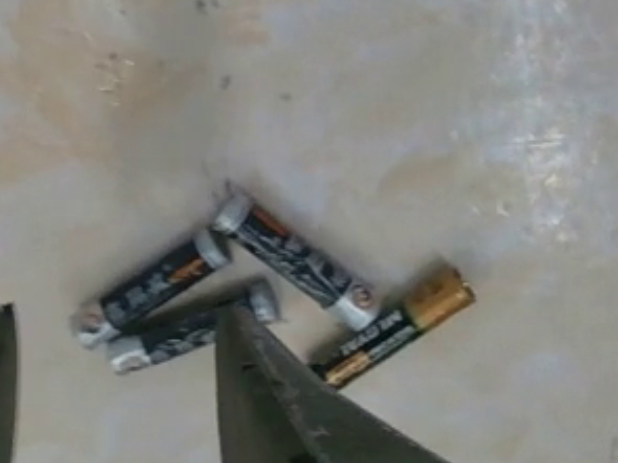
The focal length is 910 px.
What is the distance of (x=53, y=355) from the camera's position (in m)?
0.224

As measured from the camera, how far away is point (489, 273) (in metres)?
0.218

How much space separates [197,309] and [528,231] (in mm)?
77

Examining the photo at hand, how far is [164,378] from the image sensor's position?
22.7cm

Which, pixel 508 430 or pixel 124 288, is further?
pixel 508 430

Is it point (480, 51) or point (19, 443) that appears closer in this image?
point (480, 51)

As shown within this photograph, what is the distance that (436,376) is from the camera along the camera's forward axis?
227 millimetres

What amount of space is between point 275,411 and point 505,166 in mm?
124

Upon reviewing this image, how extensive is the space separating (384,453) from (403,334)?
126 millimetres

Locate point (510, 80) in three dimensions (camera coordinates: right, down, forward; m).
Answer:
(0.041, -0.032, 0.202)

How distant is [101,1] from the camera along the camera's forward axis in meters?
0.192

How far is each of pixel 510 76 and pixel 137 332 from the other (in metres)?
0.103

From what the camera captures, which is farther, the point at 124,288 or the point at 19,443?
the point at 19,443

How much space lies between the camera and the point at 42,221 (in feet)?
0.690

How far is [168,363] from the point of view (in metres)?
0.225

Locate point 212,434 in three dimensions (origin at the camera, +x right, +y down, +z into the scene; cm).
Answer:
(-2.5, 5.2, 23.3)

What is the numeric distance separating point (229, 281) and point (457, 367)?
58mm

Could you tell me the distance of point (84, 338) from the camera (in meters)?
0.220

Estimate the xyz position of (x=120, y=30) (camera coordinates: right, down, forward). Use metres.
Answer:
(-0.042, -0.044, 0.195)

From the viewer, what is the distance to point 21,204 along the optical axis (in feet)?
0.685

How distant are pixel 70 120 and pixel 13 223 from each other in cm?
3.0
